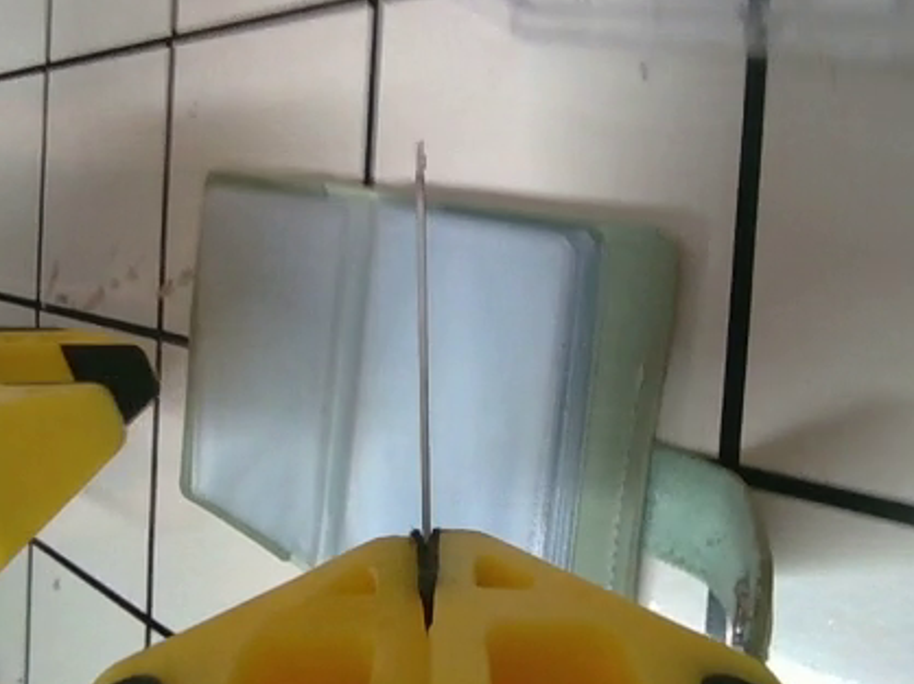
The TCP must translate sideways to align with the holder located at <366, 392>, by 1.3 cm to the left.
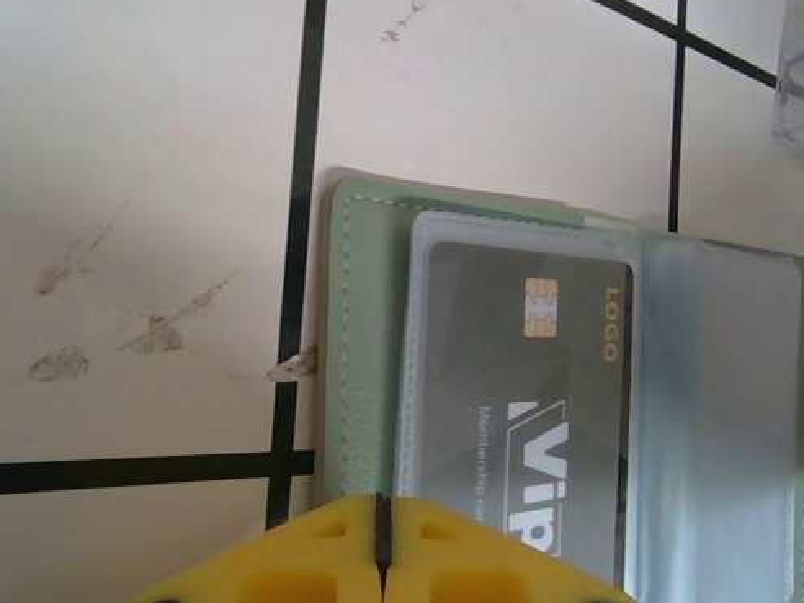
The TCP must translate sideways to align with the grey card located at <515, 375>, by 2.4 cm to the right.
